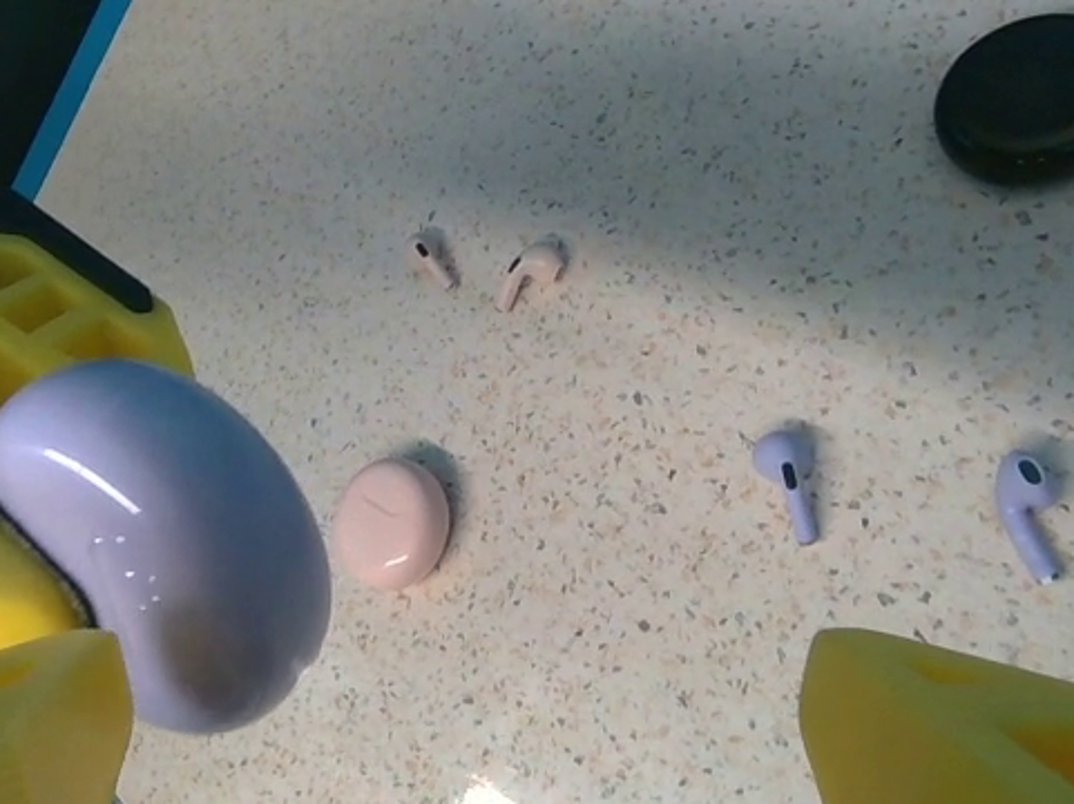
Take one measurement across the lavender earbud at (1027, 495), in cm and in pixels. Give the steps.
Real span ≈ 3.0 cm
Edge pixels: (1026, 454), (1030, 572)
Apparent span = √((1030 - 1026)² + (572 - 454)²) = 118 px
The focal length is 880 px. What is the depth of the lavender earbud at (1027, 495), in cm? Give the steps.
Distance from the camera = focal length · real span / apparent span = 880 · 3.0 / 118 = 22.4 cm
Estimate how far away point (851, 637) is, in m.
0.084
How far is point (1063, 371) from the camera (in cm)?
22.7
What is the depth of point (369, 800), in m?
0.313
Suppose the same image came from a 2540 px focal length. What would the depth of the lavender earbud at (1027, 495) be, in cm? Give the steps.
Distance from the camera = focal length · real span / apparent span = 2540 · 3.0 / 118 = 64.6 cm
